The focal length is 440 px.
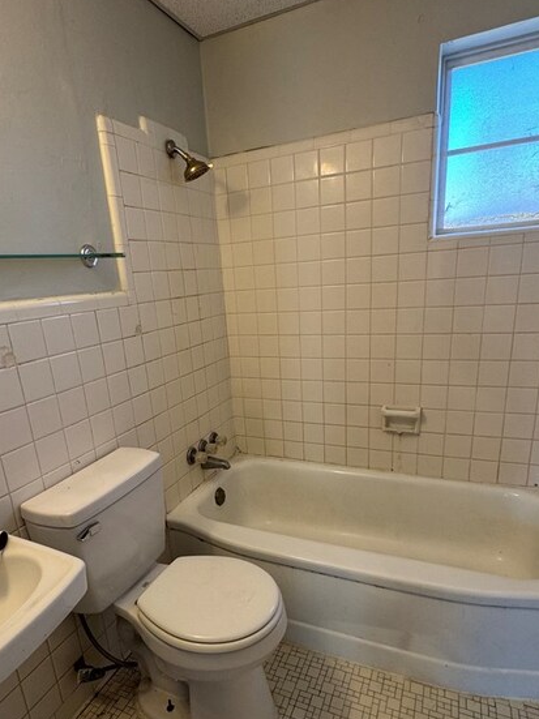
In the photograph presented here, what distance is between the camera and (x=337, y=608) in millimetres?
1478

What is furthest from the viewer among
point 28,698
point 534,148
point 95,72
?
point 534,148

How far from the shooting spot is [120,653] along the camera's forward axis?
56.0 inches

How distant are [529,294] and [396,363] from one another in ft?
1.76

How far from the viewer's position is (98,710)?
1.29m

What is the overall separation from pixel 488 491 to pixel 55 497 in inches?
66.5

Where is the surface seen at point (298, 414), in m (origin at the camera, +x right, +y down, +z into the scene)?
(0.13, 0.29, 2.19)

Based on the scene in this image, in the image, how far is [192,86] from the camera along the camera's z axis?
1973 millimetres

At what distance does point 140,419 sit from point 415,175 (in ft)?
4.58

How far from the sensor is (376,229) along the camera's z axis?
1.91 metres

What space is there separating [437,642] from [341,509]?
77cm

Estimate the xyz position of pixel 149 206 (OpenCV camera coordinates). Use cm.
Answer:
(-44, -54, 166)

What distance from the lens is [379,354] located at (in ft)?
6.55

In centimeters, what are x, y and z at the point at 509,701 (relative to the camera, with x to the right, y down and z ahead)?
(75, 108, 131)

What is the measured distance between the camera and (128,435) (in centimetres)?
151

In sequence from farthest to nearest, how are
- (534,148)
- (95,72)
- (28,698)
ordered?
1. (534,148)
2. (95,72)
3. (28,698)

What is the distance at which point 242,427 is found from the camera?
2.34 meters

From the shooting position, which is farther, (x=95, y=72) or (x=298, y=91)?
(x=298, y=91)

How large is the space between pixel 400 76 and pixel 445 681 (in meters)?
2.13

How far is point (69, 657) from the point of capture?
1267mm

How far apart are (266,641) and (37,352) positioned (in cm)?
99

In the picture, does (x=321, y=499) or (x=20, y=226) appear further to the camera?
(x=321, y=499)

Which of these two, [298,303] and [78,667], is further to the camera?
[298,303]
